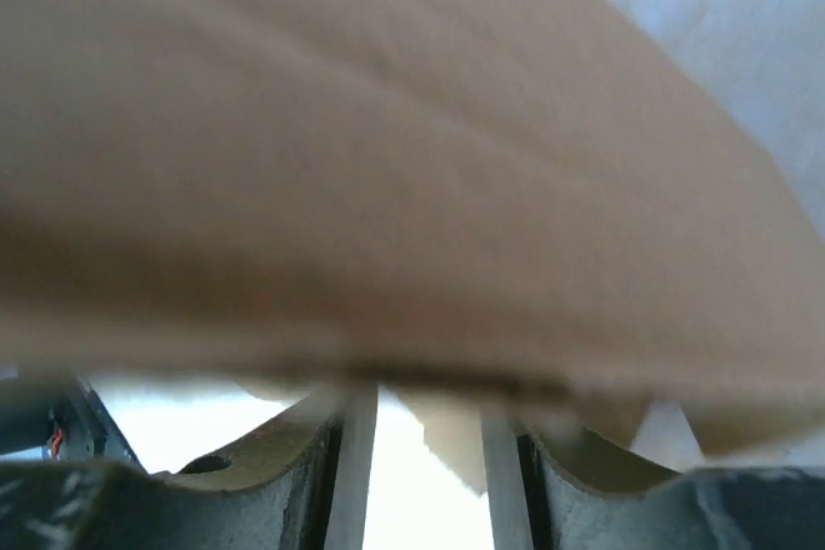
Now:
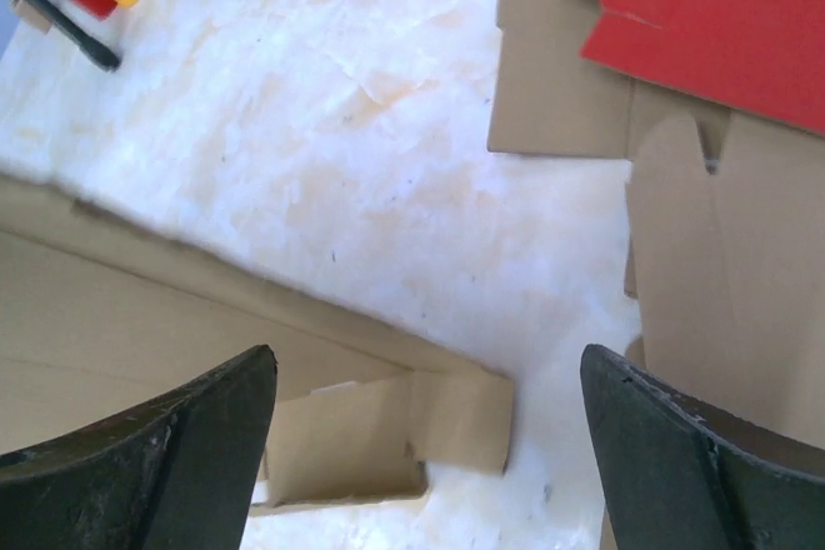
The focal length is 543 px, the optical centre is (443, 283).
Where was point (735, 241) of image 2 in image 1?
out of view
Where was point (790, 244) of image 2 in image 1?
out of view
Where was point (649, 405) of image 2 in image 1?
on the gripper
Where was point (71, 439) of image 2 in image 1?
on the gripper
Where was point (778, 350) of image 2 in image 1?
out of view
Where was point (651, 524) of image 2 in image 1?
on the gripper
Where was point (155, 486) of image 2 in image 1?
on the gripper
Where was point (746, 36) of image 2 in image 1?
out of view
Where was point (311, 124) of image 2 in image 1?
out of view
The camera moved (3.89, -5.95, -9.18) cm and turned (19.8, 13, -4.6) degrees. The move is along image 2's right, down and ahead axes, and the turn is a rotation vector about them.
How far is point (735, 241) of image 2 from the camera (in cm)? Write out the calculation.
In image 1: out of view, so can't triangulate
Depth ~ 18.6 cm
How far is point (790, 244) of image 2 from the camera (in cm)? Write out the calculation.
In image 1: out of view, so can't triangulate
Depth ~ 17.8 cm
